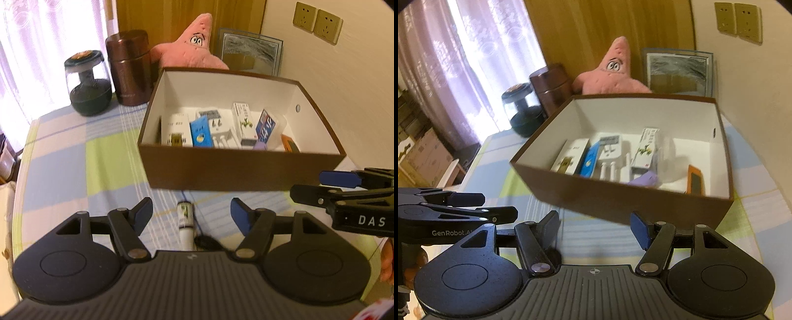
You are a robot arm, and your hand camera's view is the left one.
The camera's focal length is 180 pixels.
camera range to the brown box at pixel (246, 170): 10.3 in
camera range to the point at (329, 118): 16.9 in
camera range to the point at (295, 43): 17.3 in
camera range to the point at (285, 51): 19.3 in
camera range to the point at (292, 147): 14.6 in
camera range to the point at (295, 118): 16.2 in
